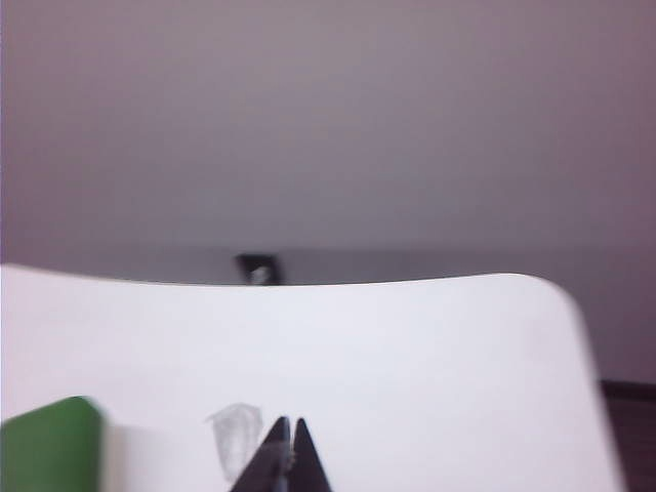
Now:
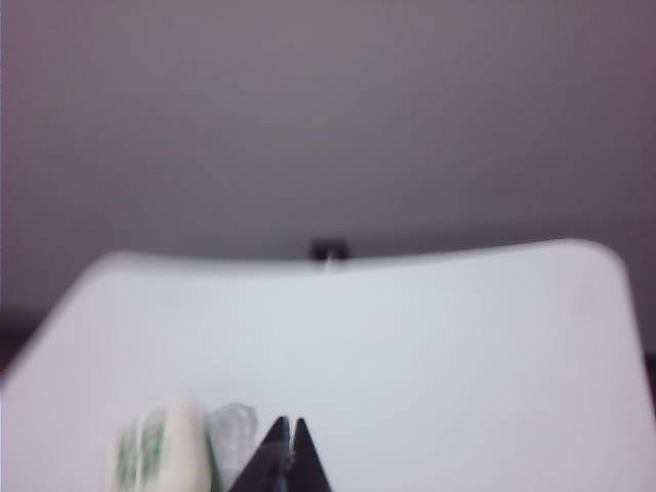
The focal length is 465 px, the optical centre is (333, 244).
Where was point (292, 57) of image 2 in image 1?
[225, 61]
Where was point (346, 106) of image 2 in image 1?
[282, 119]
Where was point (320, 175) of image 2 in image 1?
[250, 191]
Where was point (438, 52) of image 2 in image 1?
[381, 72]
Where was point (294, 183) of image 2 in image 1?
[222, 198]
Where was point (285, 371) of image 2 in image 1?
[191, 420]
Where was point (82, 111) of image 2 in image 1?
out of view
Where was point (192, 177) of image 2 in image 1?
[104, 184]
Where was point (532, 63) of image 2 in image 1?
[475, 92]
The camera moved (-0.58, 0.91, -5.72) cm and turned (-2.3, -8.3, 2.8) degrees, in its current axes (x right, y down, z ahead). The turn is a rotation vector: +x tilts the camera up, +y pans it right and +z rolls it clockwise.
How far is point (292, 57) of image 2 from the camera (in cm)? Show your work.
In image 1: (225, 61)
Lens distortion: small
With the camera's turn undone = (225, 61) rotated by (2.3, 8.3, -2.8) degrees = (284, 48)
Disparity in y = 48 − 57 = -9 px, too small to triangulate
Depth ≈ 73.7 cm
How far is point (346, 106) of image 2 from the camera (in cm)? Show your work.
In image 1: (282, 119)
Lens distortion: small
With the camera's turn undone = (282, 119) rotated by (2.3, 8.3, -2.8) degrees = (343, 101)
Disparity in y = 101 − 106 = -5 px, too small to triangulate
Depth ≈ 77.3 cm
